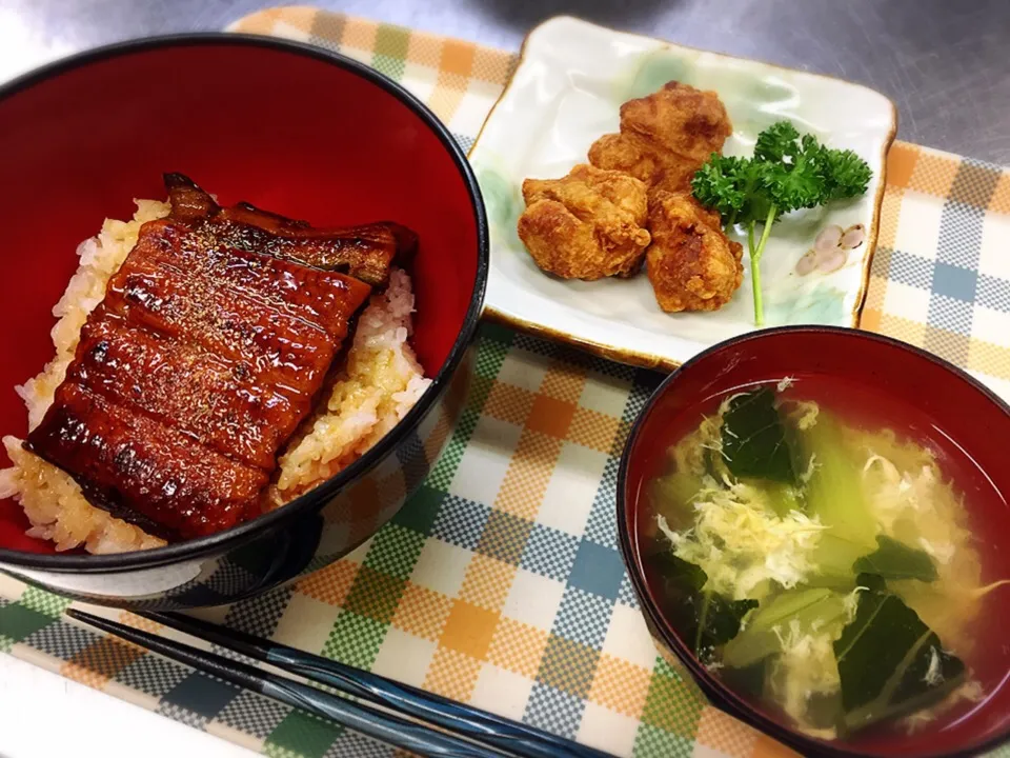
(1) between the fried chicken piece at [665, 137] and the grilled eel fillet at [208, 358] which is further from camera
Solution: the fried chicken piece
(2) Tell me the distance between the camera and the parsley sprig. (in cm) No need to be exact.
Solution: 41 cm
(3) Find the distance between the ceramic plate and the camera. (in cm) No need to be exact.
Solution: 46 cm
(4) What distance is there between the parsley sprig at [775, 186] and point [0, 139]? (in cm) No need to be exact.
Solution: 26 cm
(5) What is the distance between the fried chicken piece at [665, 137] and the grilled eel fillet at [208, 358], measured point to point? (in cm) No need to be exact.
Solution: 20 cm
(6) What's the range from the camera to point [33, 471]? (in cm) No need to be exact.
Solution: 33 cm
